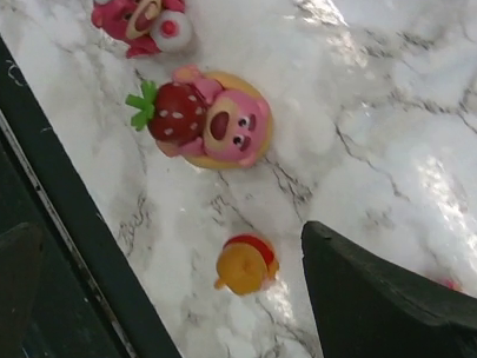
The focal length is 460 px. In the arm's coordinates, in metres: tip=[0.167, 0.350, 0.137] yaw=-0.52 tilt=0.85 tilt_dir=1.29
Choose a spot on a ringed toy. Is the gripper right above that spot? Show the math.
Ringed toy: pixel (206, 118)
Going straight down, the gripper lands at: (234, 194)
Error right in the picture ~ -0.006 m
Error up in the picture ~ 0.041 m
Picture right, in the arm's axes = (cos(yaw), sin(yaw)) = (cos(-0.52), sin(-0.52)) = (0.868, -0.497)
Picture up, in the arm's axes = (-sin(yaw), cos(yaw)) = (0.497, 0.868)
Move = error right * picture right + error up * picture up = -0.006 * (0.868, -0.497) + 0.041 * (0.497, 0.868) = (0.015, 0.039) m
Target = tip + move = (0.167, 0.350) + (0.015, 0.039) = (0.182, 0.389) m
Length of the move = sqrt(0.015**2 + 0.039**2) = 0.042 m
Lined up (within 0.02 m)? 0.042 >= 0.02, so no
